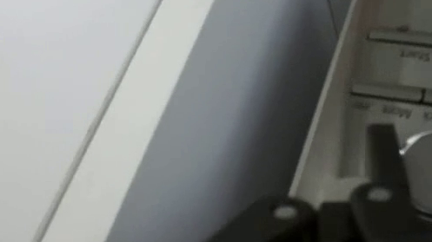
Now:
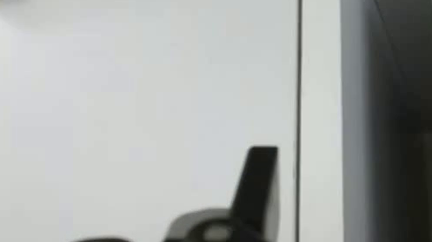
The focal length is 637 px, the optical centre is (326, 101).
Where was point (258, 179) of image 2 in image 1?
on the gripper
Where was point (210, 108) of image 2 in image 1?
[35, 27]
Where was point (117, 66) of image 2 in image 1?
out of view
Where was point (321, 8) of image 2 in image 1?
out of view
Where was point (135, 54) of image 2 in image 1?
out of view
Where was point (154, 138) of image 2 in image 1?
out of view
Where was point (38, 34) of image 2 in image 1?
out of view
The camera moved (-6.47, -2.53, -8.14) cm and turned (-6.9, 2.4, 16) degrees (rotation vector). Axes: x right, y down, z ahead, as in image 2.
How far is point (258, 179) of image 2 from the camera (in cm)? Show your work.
Same point in image 1: it moves with the camera, so can't triangulate
Depth: about 13.7 cm
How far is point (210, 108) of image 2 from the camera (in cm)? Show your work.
Same point in image 1: (35, 27)
Lens distortion: small
Without the rotation = (35, 27) rotated by (6.9, -2.4, -16) degrees = (-22, 37)
Parallax in x = -22 - 210 = -232 px
Pixels from centre = -22 - 326 = -348 px
Depth = (focal length * move right - pixels from centre * move ahead) / parallax = (637 * (-6.47) - (-348) * (-8.14)) / (-232) = (-4121.39 - 2832.72) / (-232) = -6954.11 / (-232) = 30.0 cm
